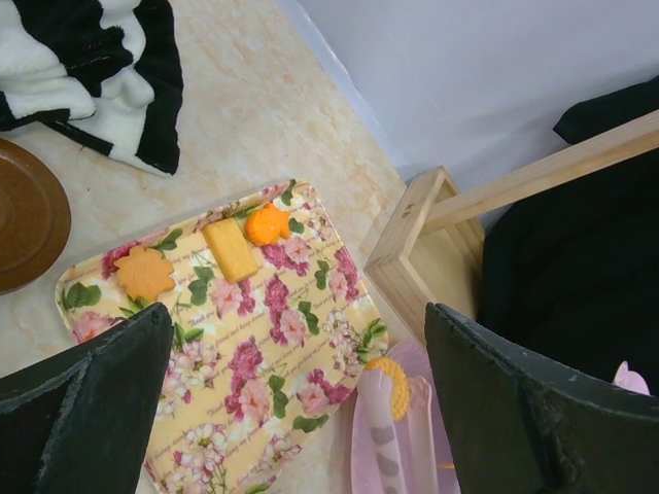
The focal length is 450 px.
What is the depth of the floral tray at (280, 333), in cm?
37.5
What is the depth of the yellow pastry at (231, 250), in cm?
39.9
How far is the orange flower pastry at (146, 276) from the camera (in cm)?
32.9
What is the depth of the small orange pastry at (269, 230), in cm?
43.7
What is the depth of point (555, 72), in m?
0.556
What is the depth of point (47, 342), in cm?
28.6
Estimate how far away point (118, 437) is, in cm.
10.3
